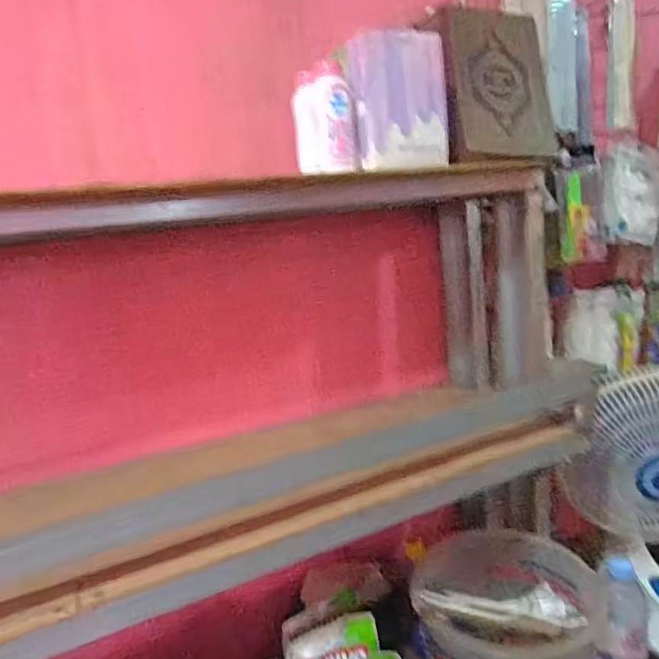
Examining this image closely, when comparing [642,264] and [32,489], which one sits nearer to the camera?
[32,489]

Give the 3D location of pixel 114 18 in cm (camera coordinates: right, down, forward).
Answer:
(-29.2, -42.1, 68.9)

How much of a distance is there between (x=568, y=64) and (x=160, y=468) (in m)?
0.95

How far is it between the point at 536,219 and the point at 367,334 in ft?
1.09

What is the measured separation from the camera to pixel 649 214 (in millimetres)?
979

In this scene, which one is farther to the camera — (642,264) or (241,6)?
(642,264)

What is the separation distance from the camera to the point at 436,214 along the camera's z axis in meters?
0.94

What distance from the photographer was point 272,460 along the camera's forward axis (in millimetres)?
864

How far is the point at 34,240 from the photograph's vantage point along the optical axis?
72.2 cm

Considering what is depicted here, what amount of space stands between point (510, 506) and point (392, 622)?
28.3 cm

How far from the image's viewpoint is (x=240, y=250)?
85.3 cm

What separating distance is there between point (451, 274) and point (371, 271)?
0.15m

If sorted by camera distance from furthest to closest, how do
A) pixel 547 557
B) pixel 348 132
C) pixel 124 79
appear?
pixel 547 557
pixel 124 79
pixel 348 132

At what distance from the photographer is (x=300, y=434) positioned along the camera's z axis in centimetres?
86.6

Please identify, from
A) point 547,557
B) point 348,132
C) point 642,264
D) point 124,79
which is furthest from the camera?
point 642,264

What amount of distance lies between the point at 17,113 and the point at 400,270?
24.11 inches

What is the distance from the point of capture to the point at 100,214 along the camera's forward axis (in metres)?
0.74

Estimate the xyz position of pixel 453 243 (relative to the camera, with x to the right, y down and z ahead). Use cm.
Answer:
(21.9, -15.1, 92.6)

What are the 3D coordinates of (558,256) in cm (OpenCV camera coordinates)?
(39.6, -12.7, 91.7)

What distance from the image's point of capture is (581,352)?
1.05 metres

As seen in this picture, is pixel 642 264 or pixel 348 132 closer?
pixel 348 132

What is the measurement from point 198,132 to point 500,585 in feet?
2.88

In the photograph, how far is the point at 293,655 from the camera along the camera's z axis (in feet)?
2.28
